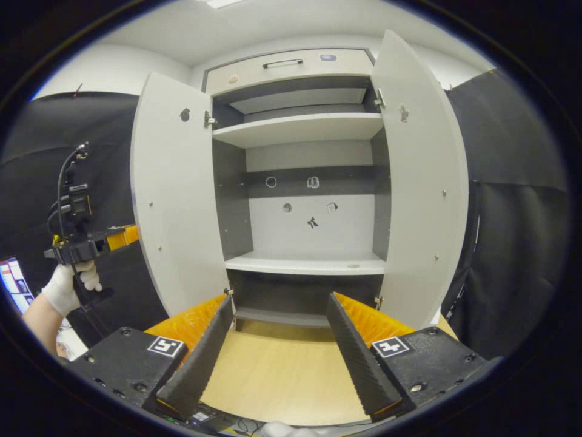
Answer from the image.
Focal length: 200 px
Let me check the distance from the point at 242,314 to the open cabinet at pixel 307,264.
Answer:
Roughly 23.7 cm
Let me check the distance from the point at 143,232 to the point at 226,168.
Answer:
Roughly 30.0 cm
Let me check the distance from the point at 277,172 to the point at 317,221.
Answer:
Roughly 21.5 cm
